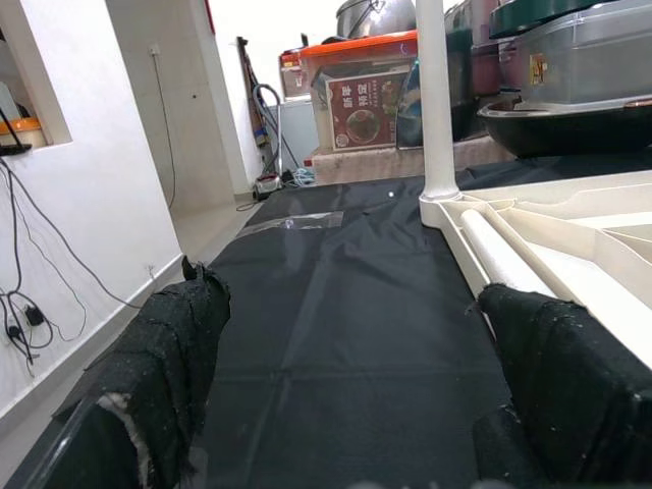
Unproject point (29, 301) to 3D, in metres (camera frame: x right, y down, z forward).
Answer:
(-0.993, 0.182, 1.363)

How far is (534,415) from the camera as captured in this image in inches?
3.20

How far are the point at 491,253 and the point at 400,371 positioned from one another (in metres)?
0.146

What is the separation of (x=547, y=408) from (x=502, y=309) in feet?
0.077

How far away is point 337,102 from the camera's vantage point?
1084 mm

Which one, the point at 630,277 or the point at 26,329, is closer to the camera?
the point at 630,277

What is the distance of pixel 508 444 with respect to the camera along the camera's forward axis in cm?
8.6

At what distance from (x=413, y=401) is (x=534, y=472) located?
0.185 m

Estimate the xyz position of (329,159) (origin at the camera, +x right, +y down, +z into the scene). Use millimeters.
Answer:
(-4, -228, 1107)

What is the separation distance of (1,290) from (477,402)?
59.22 inches

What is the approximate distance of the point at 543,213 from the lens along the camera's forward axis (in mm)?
475

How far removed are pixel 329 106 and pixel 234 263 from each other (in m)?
0.723

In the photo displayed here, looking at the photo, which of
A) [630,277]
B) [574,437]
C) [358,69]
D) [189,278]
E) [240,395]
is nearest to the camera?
[574,437]

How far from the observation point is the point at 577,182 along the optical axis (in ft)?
1.588

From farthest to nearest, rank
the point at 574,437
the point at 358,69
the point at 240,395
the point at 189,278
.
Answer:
1. the point at 358,69
2. the point at 240,395
3. the point at 189,278
4. the point at 574,437

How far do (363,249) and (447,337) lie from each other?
0.191 m

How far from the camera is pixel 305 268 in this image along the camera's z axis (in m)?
0.455

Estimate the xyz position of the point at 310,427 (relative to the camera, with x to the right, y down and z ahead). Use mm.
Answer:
(-12, 108, 247)

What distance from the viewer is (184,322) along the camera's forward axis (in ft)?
0.261

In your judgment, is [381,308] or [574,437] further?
[381,308]

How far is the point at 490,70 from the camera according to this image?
1.060 meters

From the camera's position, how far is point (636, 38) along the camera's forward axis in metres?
0.641

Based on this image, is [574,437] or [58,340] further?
[58,340]
